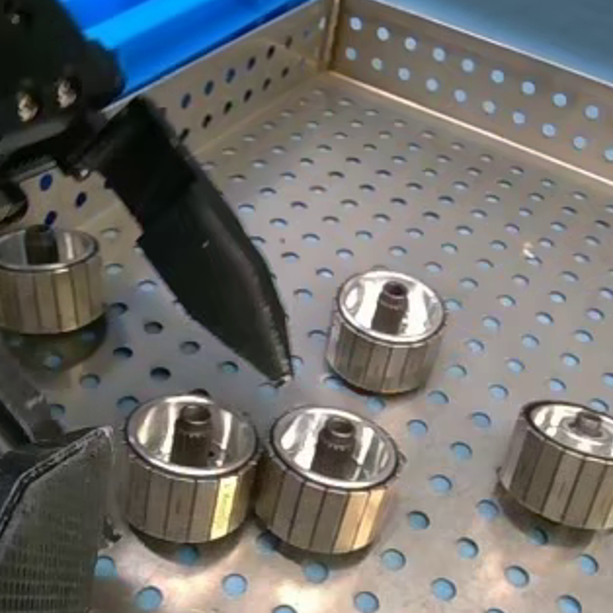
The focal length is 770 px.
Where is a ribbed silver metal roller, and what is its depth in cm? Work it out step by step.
Position in the image: (571, 465)
Edges: (557, 521), (591, 409)
Apparent span = √((591 - 557)² + (521 - 409)²) = 117 px
Physical span ≈ 3.3 cm
Depth = focal length · physical span / apparent span = 770 · 3.3 / 117 = 21.7 cm
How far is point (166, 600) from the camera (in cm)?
18.9
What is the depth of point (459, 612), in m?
0.196
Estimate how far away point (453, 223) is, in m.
0.312
